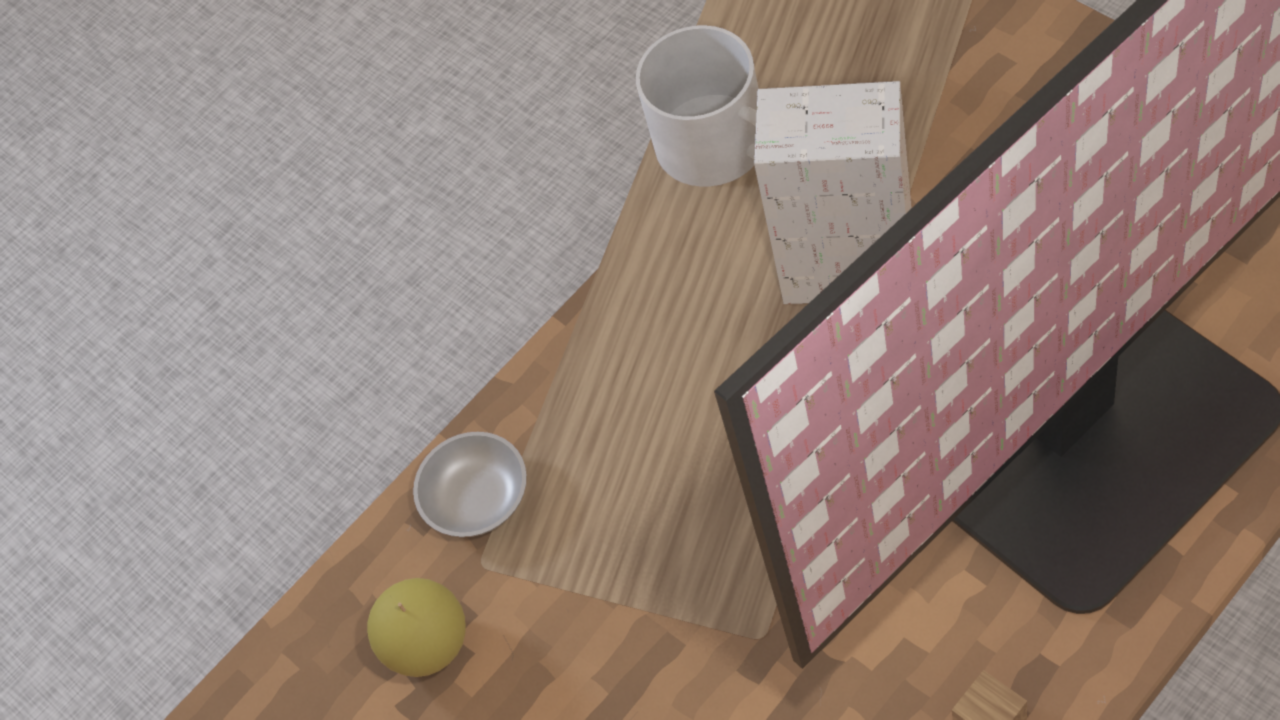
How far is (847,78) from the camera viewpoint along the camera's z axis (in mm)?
1461

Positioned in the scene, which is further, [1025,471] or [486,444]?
[486,444]

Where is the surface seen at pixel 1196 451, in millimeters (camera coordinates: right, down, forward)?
(375, 62, 1240)

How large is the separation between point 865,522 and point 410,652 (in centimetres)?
35.2

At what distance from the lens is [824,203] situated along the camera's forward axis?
4.098 ft

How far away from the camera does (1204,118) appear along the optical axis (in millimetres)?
1031

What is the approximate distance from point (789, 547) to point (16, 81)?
1.817 m

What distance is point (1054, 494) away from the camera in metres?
1.242

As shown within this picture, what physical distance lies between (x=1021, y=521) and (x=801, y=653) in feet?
0.736

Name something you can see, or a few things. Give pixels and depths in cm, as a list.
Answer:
- box (829,177): 122.2 cm
- bowl (470,484): 133.2 cm

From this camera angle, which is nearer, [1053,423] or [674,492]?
[1053,423]

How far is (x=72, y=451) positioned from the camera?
2.156m

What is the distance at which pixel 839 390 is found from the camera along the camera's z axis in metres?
0.903

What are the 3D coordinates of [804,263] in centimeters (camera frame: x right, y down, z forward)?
(11.8, -6.9, 131.6)

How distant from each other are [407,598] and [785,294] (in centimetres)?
35.7

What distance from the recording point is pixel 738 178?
143.1cm

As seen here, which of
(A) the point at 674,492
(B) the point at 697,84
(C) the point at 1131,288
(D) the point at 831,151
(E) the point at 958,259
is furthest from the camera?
(B) the point at 697,84

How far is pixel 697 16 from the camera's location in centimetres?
231.9
